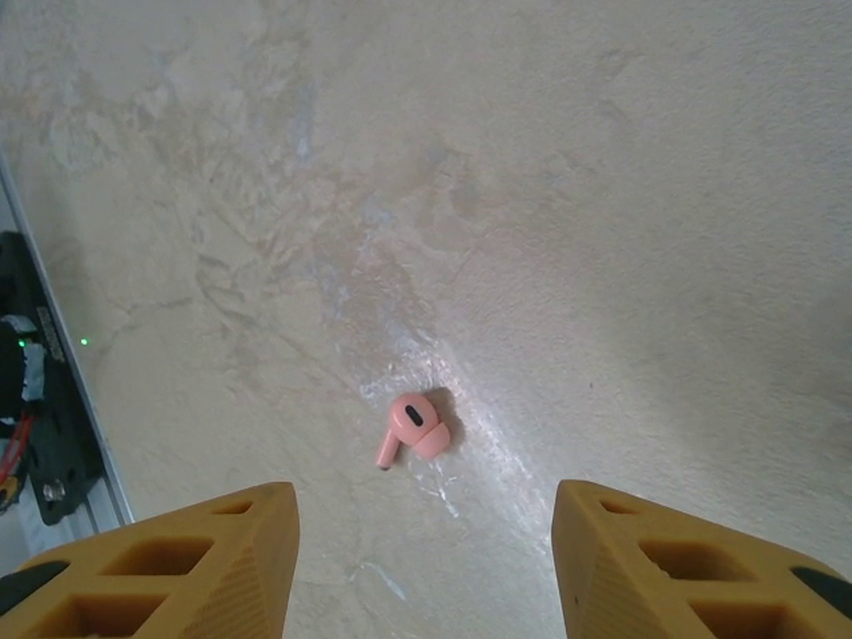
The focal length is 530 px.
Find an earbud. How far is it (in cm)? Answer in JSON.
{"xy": [416, 425], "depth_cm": 16.6}
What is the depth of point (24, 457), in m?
0.33
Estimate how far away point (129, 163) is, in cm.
29.0
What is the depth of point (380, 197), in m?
0.19
